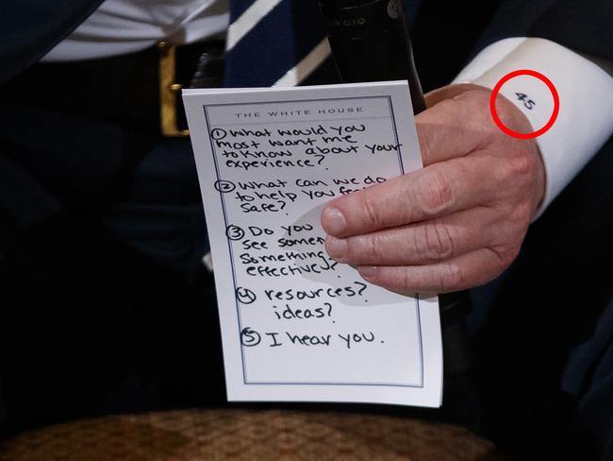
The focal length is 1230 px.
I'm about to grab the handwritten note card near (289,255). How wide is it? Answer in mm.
102 mm
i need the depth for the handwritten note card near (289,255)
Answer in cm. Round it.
56 cm
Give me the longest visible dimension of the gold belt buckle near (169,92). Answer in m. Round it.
0.05 m
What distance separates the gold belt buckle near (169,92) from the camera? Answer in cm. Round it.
72 cm
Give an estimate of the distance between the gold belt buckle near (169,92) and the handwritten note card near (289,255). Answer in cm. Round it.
20 cm
